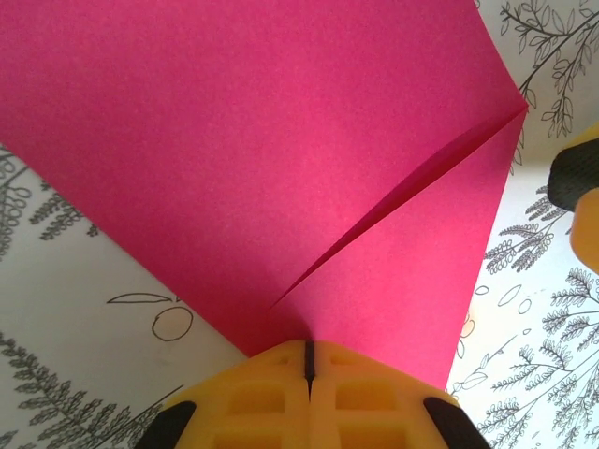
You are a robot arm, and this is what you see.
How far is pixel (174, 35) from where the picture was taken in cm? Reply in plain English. Depth: 6.4 centimeters.
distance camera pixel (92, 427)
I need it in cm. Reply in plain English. Pixel (92, 427) sits about 7.7 centimeters away.
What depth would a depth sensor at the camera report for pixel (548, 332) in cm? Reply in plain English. Roughly 14.1 centimeters from the viewpoint.
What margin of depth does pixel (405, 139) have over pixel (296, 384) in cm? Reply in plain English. by 2.1 centimeters
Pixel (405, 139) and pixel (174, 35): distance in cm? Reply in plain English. Approximately 5.6 centimeters.
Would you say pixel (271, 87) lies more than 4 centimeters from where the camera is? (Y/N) Y
